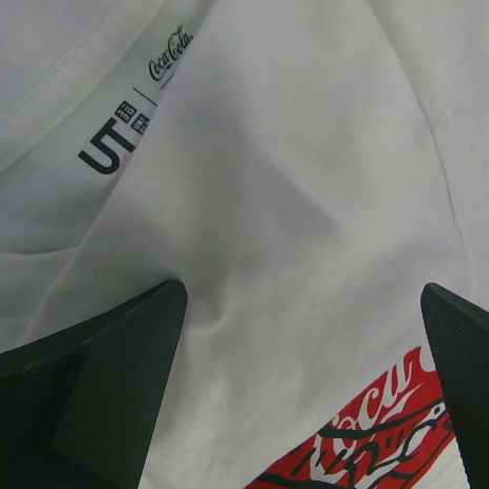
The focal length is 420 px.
Q1. In a per-half count of items, which half's total, right or left, does the red logo seen at (388,436) not add to?
A1. Left

Q2. Which way should the wrist camera pan, left or right, to bring the white cloth seen at (345,151) to the middle of the image?
A2. Right

